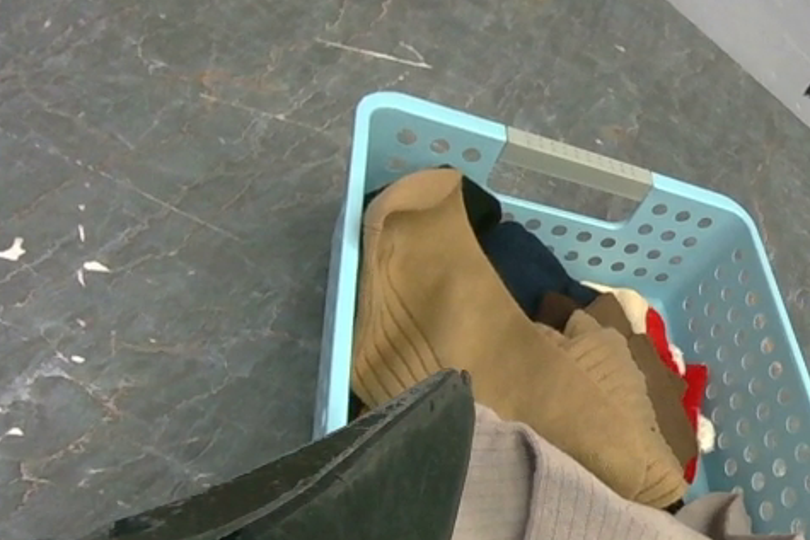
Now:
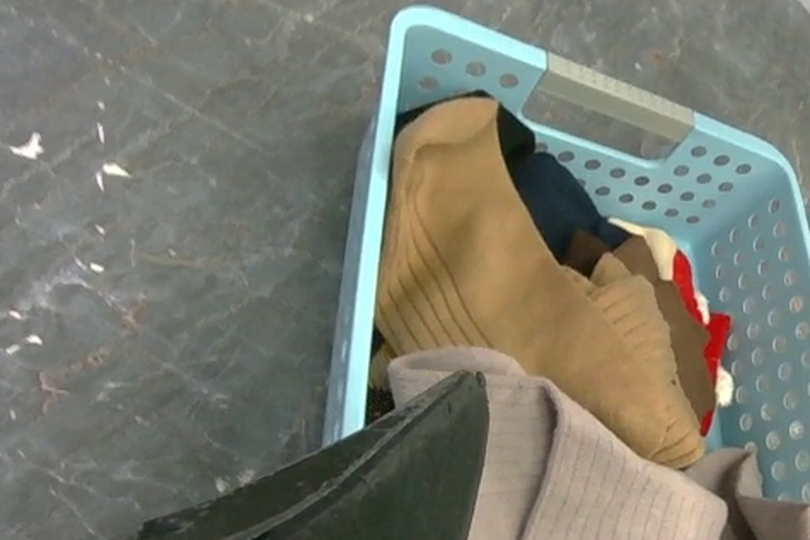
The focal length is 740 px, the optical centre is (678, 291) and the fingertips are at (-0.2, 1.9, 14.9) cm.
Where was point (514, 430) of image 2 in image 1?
[495, 476]
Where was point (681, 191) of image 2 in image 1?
[647, 250]
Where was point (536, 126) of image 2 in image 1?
[502, 197]
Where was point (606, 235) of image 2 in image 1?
[576, 295]
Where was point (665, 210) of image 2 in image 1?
[634, 270]
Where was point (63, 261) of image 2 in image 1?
[45, 355]
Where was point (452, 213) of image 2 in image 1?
[424, 279]
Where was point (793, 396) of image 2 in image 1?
[773, 434]
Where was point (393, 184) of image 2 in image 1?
[363, 252]
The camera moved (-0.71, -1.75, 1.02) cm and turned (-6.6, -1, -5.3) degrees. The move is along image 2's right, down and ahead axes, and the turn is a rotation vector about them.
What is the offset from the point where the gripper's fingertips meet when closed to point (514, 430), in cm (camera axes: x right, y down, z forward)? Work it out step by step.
In image 1: (495, 476)
Lens distortion: small
Corrected for the turn = (495, 476) rotated by (6.6, 1, 5.3) degrees = (500, 371)
Disparity in y = 371 - 430 = -59 px
Pixels from centre = 371 - 291 = 80 px
Depth = (focal length × move down - pixels from centre × move ahead) / disparity = (740 × (-1.75) - 80 × 1.02) / (-59) = (-1295 - 81.6) / (-59) = -1376.6 / (-59) = 23.3 cm
Right of the camera = (x - centre x) × depth / focal length = (514 - 678) × 23.3 / 740 = -5.2 cm
Down from the camera = (y - centre y) × depth / focal length = (430 - 291) × 23.3 / 740 = 4.4 cm
From the fingertips = (right, down, depth) - fingertips = (-5.2, 4.4, 23.3) - (-0.2, 1.9, 14.9) = (-5.0, 2.5, 8.4) cm
Between the fingers? no
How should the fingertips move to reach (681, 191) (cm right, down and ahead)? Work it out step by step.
In image 1: (647, 250)
Lens distortion: small
Corrected for the turn = (647, 250) rotated by (6.6, 1, 5.3) degrees = (668, 162)
Disparity in y = 162 - 191 = -29 px
Pixels from centre = 162 - 291 = -129 px
Depth = (focal length × move down - pixels from centre × move ahead) / disparity = (740 × (-1.75) - (-129) × 1.02) / (-29) = (-1295 - (-131.58)) / (-29) = -1163.42 / (-29) = 40.1 cm
Right of the camera = (x - centre x) × depth / focal length = (681 - 678) × 40.1 / 740 = 0.2 cm
Down from the camera = (y - centre y) × depth / focal length = (191 - 291) × 40.1 / 740 = -5.4 cm
From the fingertips = (right, down, depth) - fingertips = (0.2, -5.4, 40.1) - (-0.2, 1.9, 14.9) = (0.4, -7.3, 25.2) cm
Between the fingers? no
